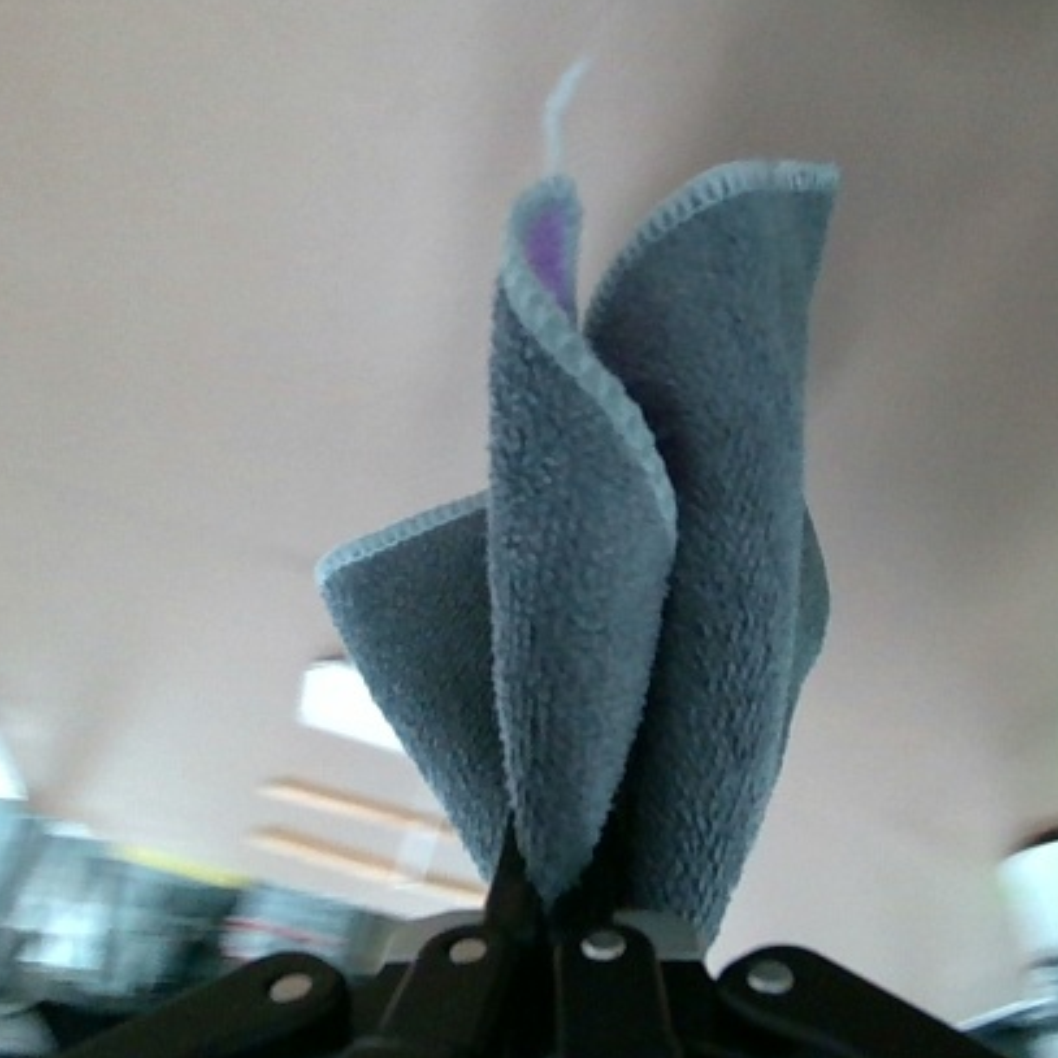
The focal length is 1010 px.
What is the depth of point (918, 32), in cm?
36.7
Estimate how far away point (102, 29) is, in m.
0.42
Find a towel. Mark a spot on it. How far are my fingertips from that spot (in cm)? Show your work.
Where the fingertips would meet: pixel (564, 859), depth ≈ 16.4 cm
Towel: pixel (653, 567), depth ≈ 14.2 cm
Forward = object depth - fingertip depth = 14.2 - 16.4 = -2.2 cm
Right of the fingertips ≈ 1.4 cm
Down from the fingertips ≈ -4.9 cm
Straight-line distance = √(forward² + right² + down²) = √((-2.2)² + 1.4² + (-4.9)²) = 5.6 cm
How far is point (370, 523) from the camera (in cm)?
63.8
